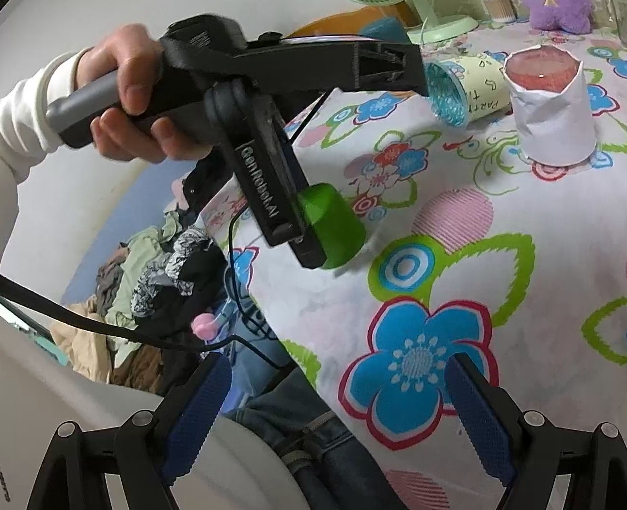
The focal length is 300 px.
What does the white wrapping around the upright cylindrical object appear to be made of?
Paper
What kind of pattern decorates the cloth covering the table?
A colourful floral pattern
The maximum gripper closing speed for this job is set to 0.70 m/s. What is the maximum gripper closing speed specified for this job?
The maximum gripper closing speed is 0.70 m/s.
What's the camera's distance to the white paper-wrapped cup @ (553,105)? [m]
0.120 m.
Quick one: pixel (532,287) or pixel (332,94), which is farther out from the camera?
Pixel (332,94).
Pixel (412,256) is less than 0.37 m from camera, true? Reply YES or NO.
YES.
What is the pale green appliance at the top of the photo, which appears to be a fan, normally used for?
It is normally used to circulate air and provide cooling.
